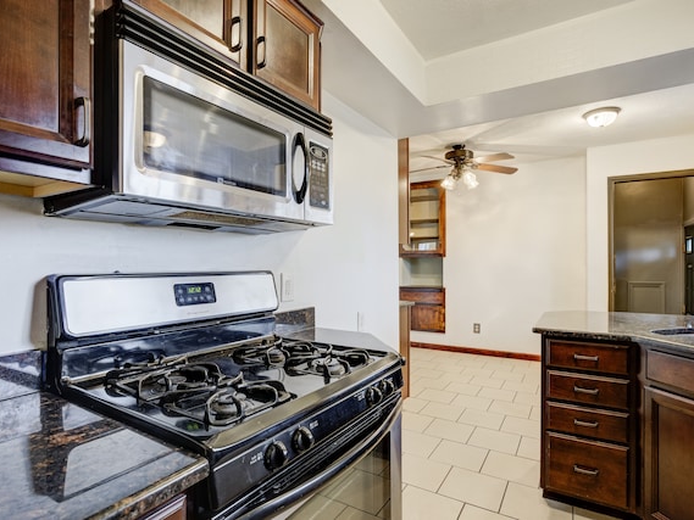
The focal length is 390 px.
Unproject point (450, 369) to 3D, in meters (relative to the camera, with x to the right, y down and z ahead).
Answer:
(1.16, 1.22, 4.33)

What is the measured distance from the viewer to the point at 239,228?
150cm

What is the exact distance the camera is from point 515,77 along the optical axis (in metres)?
1.96

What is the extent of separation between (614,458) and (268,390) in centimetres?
171

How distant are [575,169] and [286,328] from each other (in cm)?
407

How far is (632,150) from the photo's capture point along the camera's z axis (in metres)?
3.75

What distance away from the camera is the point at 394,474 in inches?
50.8

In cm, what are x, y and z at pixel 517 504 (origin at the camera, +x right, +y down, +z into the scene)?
(85, 121, 191)

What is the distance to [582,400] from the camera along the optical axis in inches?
71.3

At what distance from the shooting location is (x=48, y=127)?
79cm

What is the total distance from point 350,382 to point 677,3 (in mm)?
2061

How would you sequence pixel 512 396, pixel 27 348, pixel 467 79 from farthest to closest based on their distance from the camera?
pixel 512 396, pixel 467 79, pixel 27 348

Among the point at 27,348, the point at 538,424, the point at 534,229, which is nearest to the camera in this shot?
the point at 27,348

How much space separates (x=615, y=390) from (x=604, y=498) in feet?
1.66

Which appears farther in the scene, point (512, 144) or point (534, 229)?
point (534, 229)

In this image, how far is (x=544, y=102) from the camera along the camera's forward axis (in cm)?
215

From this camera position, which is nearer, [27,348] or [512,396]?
[27,348]

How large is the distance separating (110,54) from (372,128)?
191cm

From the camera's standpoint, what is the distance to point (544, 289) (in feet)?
15.0

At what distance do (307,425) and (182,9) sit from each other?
107 cm

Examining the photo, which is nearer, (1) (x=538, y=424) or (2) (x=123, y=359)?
(2) (x=123, y=359)

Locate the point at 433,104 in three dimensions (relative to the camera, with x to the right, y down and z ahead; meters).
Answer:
(0.49, -0.88, 2.20)

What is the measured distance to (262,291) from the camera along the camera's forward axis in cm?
163
